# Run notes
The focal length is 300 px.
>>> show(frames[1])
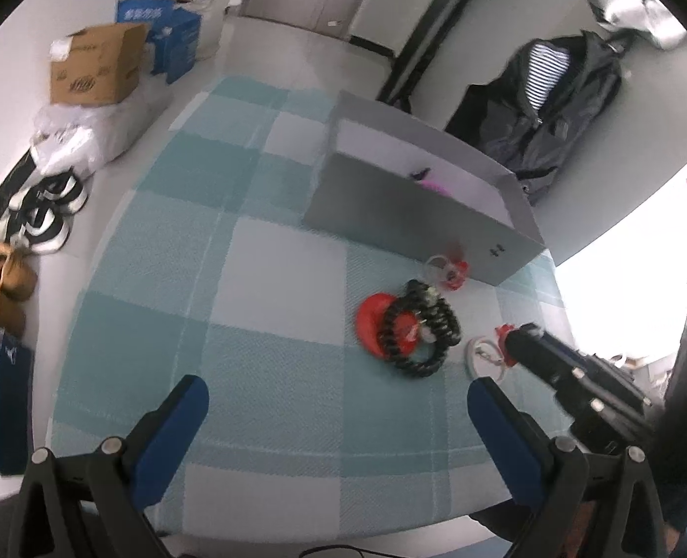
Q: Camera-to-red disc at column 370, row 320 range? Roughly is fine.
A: 18 cm
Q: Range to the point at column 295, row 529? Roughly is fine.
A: 11 cm
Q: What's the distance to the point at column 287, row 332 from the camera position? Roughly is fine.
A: 16 cm
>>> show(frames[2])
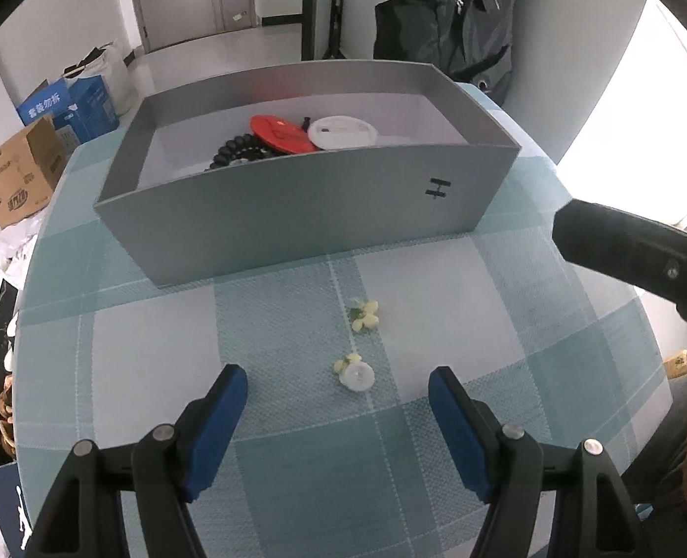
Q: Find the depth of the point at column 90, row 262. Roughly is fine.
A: 14 cm
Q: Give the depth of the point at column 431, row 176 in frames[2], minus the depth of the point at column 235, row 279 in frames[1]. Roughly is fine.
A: -4 cm
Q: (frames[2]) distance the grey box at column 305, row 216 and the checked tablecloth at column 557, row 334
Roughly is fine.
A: 15 cm
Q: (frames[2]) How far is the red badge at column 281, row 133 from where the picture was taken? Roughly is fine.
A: 15 cm
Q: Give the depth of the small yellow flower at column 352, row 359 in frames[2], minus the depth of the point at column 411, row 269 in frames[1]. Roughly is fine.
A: -10 cm
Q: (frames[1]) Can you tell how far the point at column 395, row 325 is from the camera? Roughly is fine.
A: 17 cm
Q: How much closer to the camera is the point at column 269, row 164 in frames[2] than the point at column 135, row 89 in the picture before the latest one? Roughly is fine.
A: 51 cm
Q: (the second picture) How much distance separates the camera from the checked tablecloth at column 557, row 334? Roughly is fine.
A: 14 cm
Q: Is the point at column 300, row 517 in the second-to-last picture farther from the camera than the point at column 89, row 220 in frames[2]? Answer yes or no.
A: no
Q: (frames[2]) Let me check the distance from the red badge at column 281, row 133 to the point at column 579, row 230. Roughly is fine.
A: 14 cm
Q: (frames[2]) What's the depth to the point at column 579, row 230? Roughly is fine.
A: 7 cm
